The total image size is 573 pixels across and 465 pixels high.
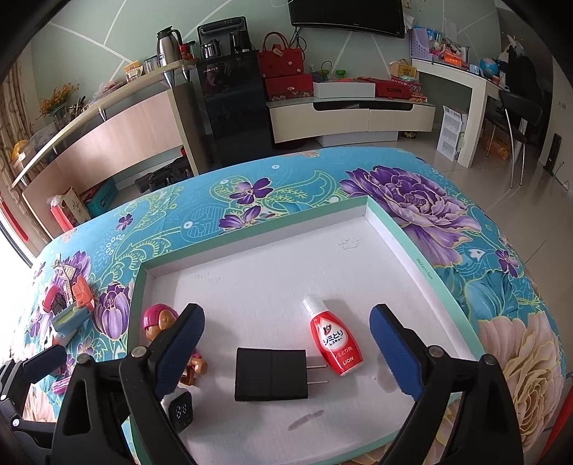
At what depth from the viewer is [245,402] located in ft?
0.471

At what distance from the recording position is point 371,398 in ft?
0.436

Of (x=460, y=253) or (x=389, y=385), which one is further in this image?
(x=460, y=253)

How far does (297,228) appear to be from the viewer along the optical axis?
0.841 ft

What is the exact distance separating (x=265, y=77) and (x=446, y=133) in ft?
4.456

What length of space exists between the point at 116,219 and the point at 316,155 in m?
0.413

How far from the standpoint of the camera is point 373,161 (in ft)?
1.168

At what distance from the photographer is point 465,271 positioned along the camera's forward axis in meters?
0.189

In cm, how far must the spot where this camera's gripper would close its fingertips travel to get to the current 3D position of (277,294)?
8.4

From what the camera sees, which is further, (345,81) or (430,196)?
(345,81)

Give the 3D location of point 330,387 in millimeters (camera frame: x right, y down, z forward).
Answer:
(35, 112, 145)

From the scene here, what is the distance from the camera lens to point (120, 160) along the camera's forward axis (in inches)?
44.48

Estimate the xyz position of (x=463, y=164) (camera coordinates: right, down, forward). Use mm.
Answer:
(1336, -612, 1158)

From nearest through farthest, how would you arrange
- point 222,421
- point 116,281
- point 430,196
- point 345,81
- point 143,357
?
point 143,357 < point 222,421 < point 116,281 < point 430,196 < point 345,81

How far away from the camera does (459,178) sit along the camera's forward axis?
1068mm

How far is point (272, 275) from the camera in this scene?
0.227 metres

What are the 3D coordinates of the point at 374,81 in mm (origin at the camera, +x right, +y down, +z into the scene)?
(643, -1202, 1164)

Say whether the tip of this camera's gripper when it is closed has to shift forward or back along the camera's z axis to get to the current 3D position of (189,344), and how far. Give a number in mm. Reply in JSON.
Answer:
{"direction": "back", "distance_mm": 43}

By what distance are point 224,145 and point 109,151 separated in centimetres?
86.7

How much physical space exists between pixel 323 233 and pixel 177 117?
0.881 meters

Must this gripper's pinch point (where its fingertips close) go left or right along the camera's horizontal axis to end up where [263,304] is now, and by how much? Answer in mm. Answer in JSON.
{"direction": "left", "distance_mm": 22}

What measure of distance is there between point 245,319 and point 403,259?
0.571 feet

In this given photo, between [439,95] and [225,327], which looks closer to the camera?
[225,327]

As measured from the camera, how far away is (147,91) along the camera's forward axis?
1.008 m

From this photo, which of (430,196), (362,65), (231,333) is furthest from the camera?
(362,65)

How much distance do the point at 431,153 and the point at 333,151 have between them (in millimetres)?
1465

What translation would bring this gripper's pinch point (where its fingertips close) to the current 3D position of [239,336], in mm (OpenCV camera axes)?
(-44, 46, 56)
